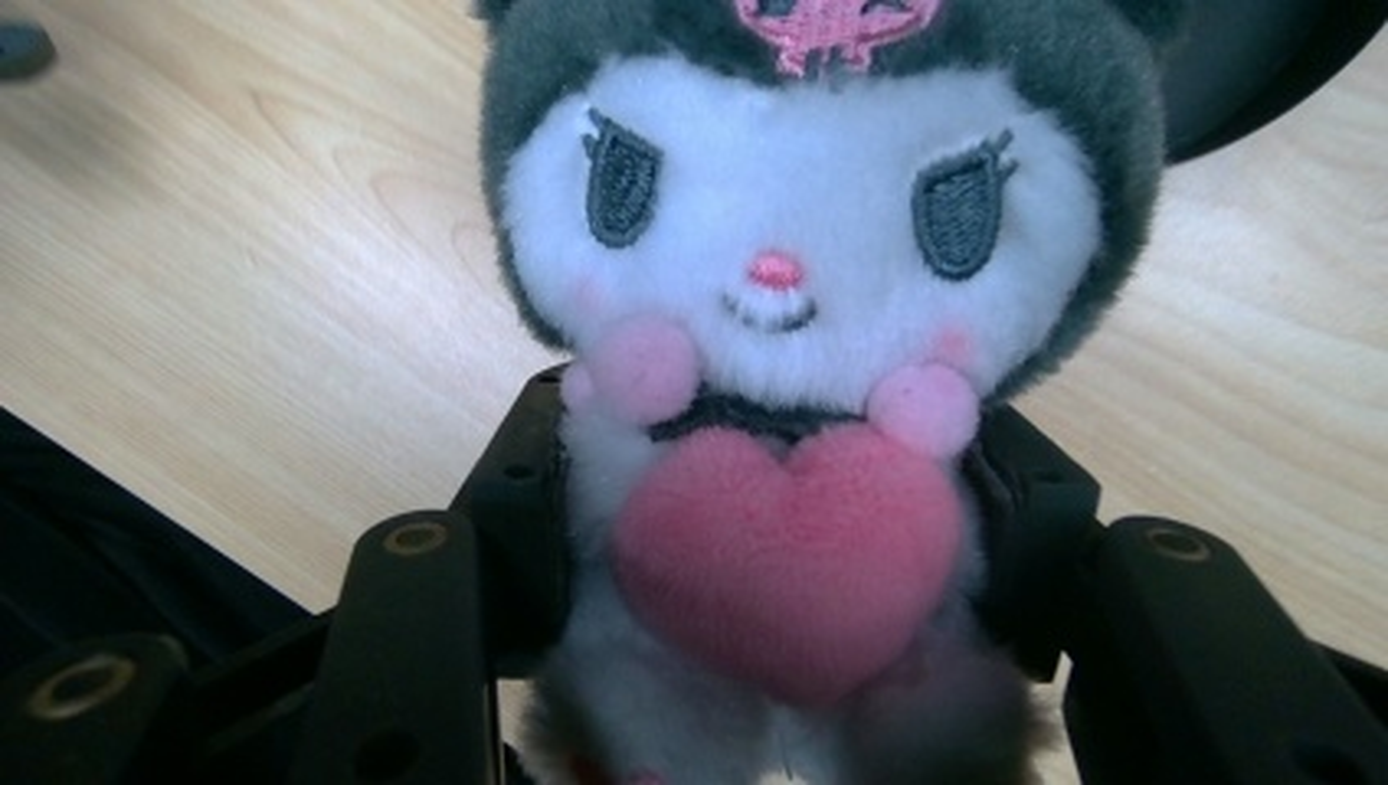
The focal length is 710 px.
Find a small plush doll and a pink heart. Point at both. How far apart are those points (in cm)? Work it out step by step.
Small plush doll: pixel (823, 188), depth ~ 6.5 cm
Pink heart: pixel (784, 560), depth ~ 6.8 cm
Gap across the image ~ 3.5 cm
Depth gap = 6.8 - 6.5 = 0.3 cm
Straight-line distance = sqrt(gap across the image**2 + depth gap**2) = sqrt(3.5**2 + 0.3**2) = 3.5 cm
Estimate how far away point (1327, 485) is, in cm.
20.7
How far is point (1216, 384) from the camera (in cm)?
20.6
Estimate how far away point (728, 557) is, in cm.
6.9
